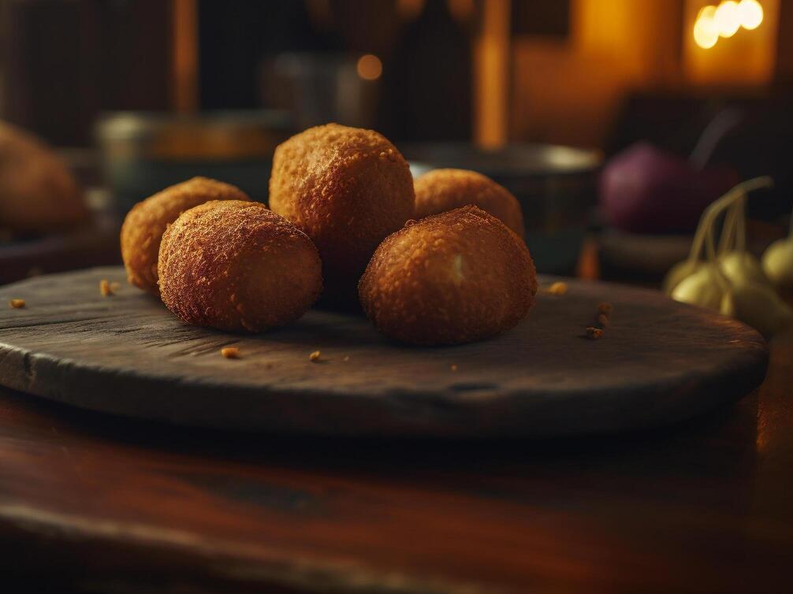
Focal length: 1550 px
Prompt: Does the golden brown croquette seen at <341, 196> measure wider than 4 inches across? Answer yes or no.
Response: no

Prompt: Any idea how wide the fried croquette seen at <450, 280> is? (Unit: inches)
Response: Something like 2.3 inches.

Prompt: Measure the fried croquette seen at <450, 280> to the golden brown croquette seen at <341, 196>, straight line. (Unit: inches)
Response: Just about 2.2 inches.

